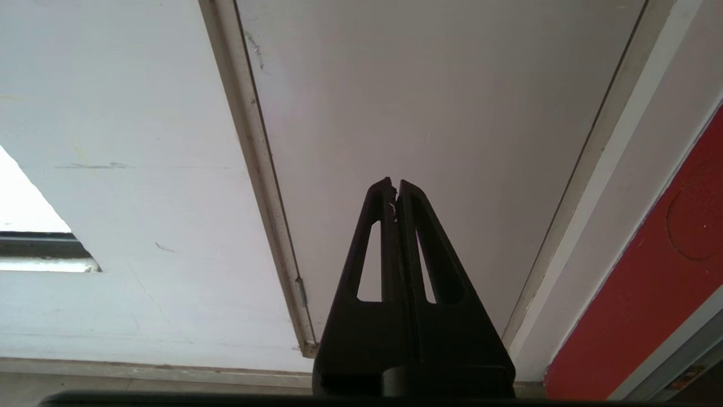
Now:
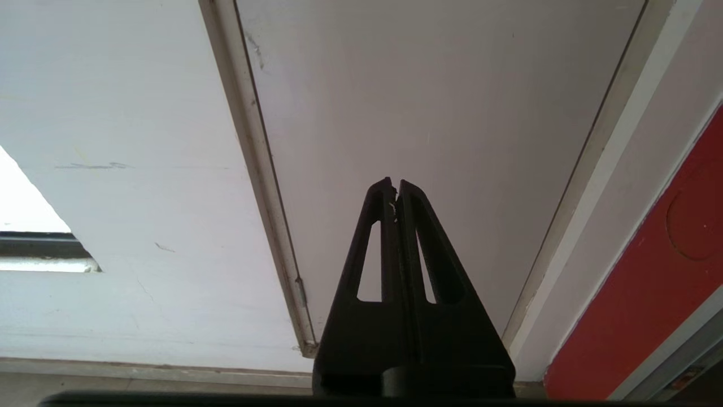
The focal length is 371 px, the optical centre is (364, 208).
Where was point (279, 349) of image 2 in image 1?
[279, 349]
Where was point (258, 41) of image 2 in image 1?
[258, 41]
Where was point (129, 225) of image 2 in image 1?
[129, 225]
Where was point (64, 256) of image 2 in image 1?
[65, 256]
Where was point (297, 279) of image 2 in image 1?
[297, 279]
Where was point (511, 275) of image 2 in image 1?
[511, 275]
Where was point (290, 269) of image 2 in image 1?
[290, 269]
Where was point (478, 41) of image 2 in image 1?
[478, 41]
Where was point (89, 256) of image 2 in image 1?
[89, 256]
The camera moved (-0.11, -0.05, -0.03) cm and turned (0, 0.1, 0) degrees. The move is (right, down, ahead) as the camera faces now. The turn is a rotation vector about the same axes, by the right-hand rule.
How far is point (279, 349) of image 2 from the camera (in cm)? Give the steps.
Same point in image 1: (279, 349)
Lens distortion: small
With the camera's turn undone = (279, 349) rotated by (0, -0.1, 0) degrees = (278, 349)
Parallax in x = 278 - 279 = -1 px, too small to triangulate
Depth by eye ~ 101.6 cm
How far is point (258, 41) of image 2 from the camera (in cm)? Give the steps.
Same point in image 1: (258, 41)
Lens distortion: small
With the camera's turn undone = (258, 41) rotated by (0, -0.1, 0) degrees = (257, 41)
Parallax in x = 257 - 258 = -1 px, too small to triangulate
Depth by eye ~ 49.5 cm
